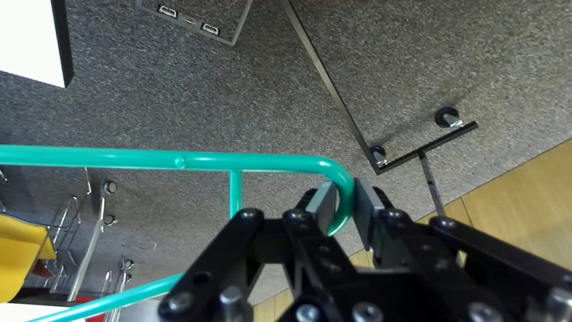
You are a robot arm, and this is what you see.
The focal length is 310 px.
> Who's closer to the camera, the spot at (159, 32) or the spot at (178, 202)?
the spot at (159, 32)
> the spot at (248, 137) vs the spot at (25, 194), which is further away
the spot at (25, 194)
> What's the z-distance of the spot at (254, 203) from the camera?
2.14 metres
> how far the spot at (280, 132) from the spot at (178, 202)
1.01 metres
